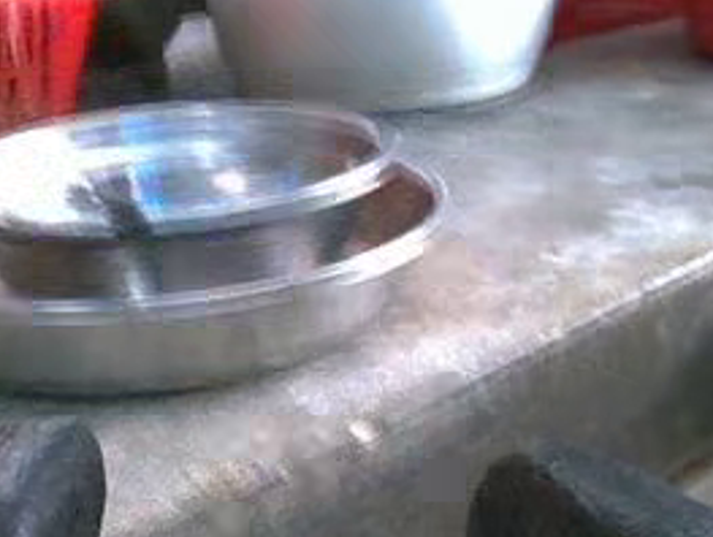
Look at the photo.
Prompt: Which is farther away in this picture, pixel (413, 530) or pixel (565, 527)?
Response: pixel (413, 530)

Prompt: Is pixel (50, 69) in front of pixel (204, 191), as seen from the camera? Yes or no?
Response: no

Prompt: I need the actual distance from pixel (182, 405) to pixel (50, 69), not the on-screen one. Give it in inches.
Response: 13.3 in

Prompt: How far into the scene is pixel (500, 55), counting from the camera? Give it in inches.
Response: 24.2 in

Prompt: From this vantage point, how far off is pixel (139, 305)? Give it in inches.
Response: 9.7 in

